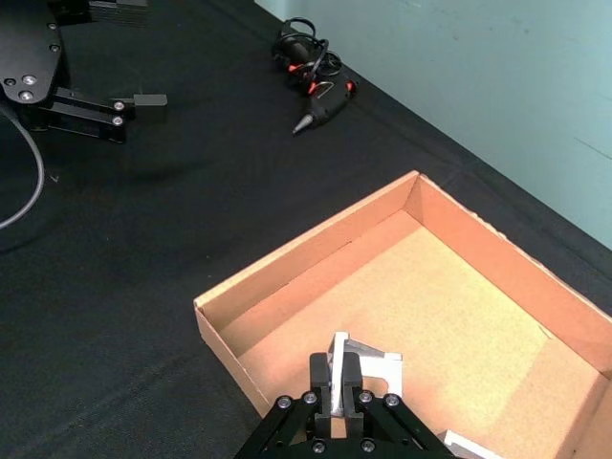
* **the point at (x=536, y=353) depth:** 26 centimeters
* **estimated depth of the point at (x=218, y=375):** 22 centimeters
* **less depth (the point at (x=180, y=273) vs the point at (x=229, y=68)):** The point at (x=180, y=273)
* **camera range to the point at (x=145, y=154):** 32 centimeters
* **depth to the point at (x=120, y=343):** 22 centimeters
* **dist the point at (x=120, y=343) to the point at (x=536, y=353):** 27 centimeters
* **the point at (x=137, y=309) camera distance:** 24 centimeters
